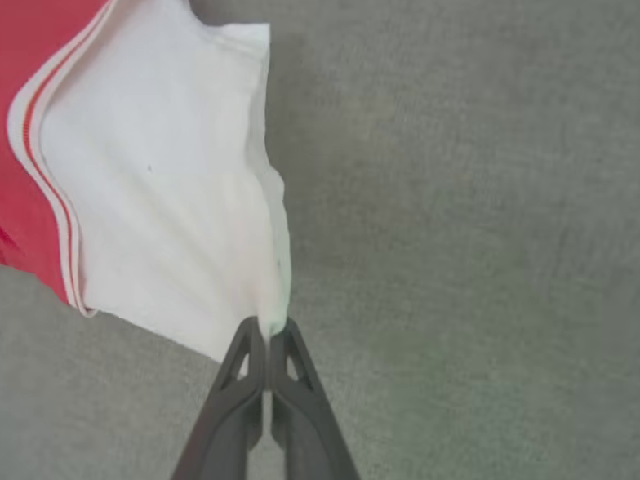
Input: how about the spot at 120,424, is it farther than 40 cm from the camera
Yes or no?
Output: No
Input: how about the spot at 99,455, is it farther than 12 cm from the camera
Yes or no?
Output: Yes
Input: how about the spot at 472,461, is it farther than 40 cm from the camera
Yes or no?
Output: No
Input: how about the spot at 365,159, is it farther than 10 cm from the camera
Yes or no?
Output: Yes
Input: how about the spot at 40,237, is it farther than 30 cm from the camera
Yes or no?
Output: No
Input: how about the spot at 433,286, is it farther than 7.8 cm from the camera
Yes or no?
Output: Yes
